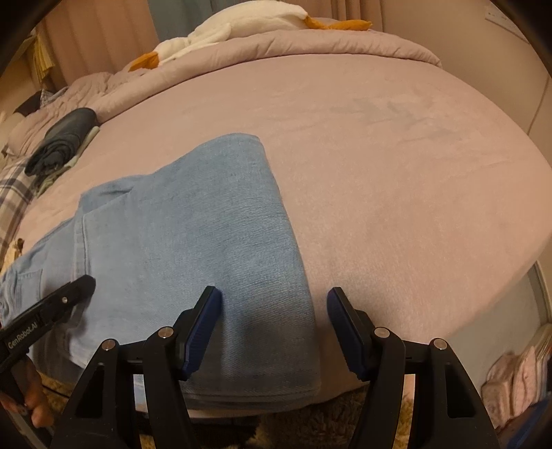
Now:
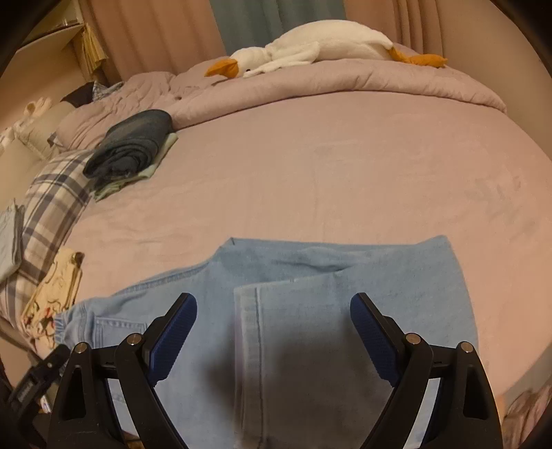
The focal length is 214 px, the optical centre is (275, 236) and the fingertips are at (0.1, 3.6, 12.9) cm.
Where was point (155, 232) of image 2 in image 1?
[64, 203]
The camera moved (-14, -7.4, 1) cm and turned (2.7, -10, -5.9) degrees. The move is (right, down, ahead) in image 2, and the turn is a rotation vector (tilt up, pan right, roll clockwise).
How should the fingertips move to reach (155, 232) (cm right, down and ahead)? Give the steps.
Same point in image 1: (64, 203)
Lens distortion: too large to triangulate
Depth ≈ 28.4 cm
Right of the camera ≈ -18.0 cm
Down from the camera ≈ -0.7 cm
From the fingertips = (right, down, depth) − fingertips = (-18.0, -0.7, 28.4) − (0.1, 3.6, 12.9) = (-18.1, -4.3, 15.5) cm
Between the fingers? no
